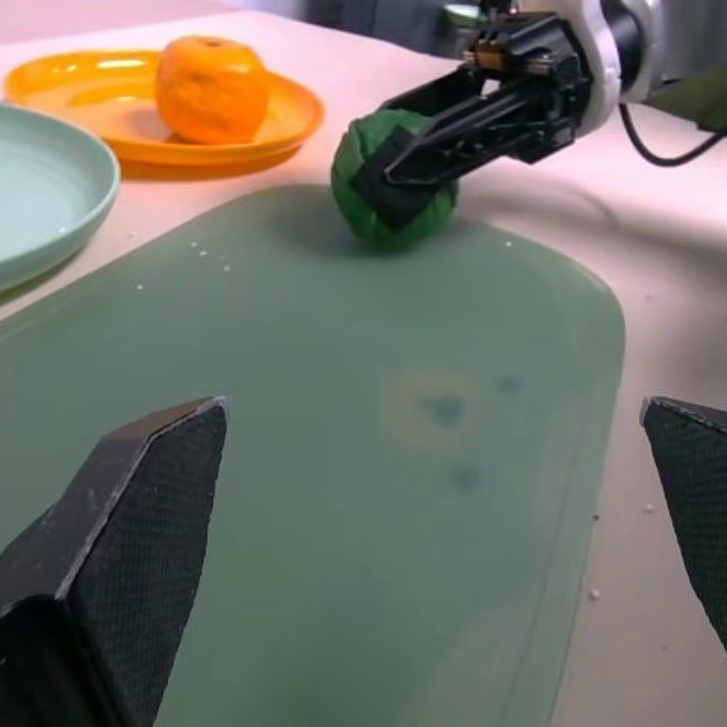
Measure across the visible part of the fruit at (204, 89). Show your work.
True span ≈ 6.4 cm
Endpoints: (156, 81), (267, 100)
Span in pixels = √((267 - 156)² + (100 - 81)²) = 113 px
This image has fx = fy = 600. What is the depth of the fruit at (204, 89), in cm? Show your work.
Depth = focal length × true span / span in pixels = 600 × 6.4 / 113 = 34.0 cm
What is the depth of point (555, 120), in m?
0.270
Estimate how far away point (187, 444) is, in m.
0.083
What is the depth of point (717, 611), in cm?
8.2
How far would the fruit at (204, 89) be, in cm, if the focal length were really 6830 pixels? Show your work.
Depth = focal length × true span / span in pixels = 6830 × 6.4 / 113 = 386.8 cm
